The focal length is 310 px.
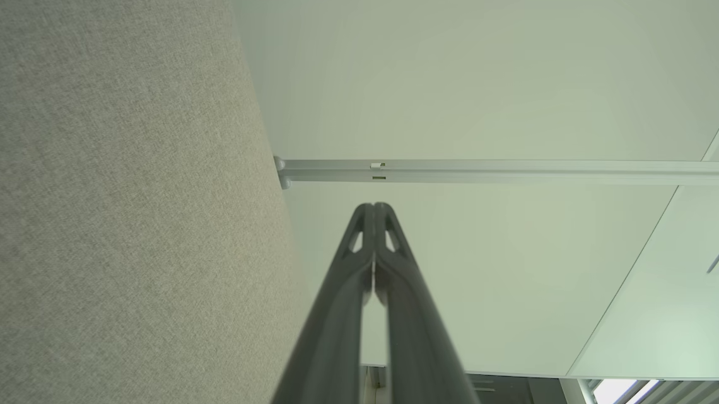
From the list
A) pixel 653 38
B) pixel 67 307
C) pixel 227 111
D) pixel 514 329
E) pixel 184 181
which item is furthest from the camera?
pixel 514 329

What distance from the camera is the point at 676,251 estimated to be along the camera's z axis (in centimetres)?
78.0

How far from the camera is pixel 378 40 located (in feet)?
1.926

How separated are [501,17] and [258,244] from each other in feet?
1.880

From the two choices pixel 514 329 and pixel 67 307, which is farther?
pixel 514 329

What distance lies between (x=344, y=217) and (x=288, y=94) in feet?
1.131

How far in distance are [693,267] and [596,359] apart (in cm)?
45.9

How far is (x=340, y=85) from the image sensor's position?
2.115ft

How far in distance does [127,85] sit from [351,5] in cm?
48.8

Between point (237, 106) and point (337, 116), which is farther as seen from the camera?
point (337, 116)

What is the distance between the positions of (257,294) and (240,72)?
25.5 centimetres

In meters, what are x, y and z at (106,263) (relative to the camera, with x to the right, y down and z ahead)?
(-0.149, 0.036, 0.179)

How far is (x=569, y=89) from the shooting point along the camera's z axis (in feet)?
1.976

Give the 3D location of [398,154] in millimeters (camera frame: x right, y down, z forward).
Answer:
(94, -113, 722)

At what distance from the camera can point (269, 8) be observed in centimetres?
57.3

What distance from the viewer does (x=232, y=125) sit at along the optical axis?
316 millimetres

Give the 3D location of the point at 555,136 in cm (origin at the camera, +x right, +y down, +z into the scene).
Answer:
(42.7, -14.3, 65.5)

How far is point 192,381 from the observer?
25.5 centimetres

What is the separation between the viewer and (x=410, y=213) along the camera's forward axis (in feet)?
2.623

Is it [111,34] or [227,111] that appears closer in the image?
[111,34]

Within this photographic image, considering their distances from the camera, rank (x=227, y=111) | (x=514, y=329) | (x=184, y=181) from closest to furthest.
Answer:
(x=184, y=181) → (x=227, y=111) → (x=514, y=329)

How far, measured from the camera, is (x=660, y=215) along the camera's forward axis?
728mm

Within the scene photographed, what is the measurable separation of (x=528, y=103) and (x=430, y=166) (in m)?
0.237
